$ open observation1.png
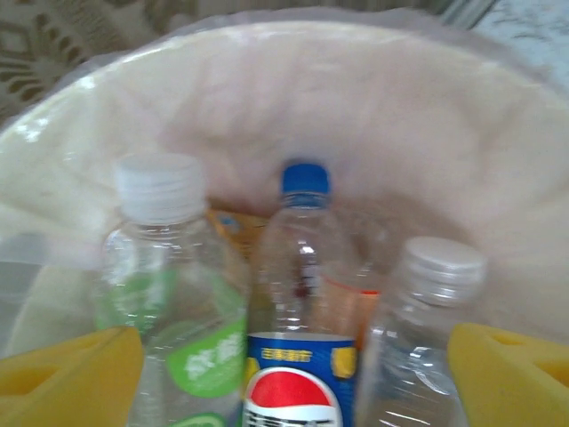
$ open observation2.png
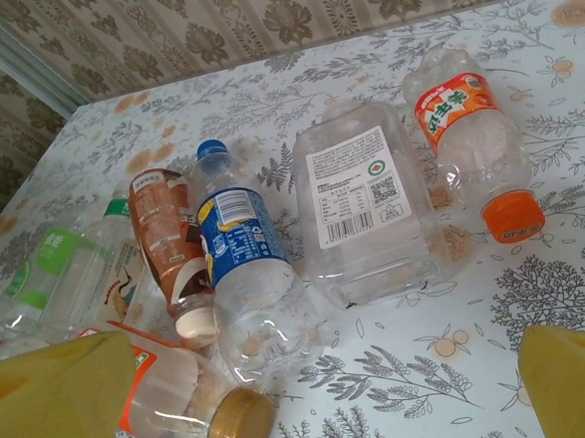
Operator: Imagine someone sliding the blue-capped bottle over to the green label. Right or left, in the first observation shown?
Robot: Left.
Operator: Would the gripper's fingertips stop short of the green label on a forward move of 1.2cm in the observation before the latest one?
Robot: Yes.
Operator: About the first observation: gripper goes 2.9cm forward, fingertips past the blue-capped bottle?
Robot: No.
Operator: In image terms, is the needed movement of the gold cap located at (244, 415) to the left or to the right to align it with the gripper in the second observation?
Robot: Right.
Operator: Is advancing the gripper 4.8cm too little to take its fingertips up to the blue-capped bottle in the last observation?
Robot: Yes.
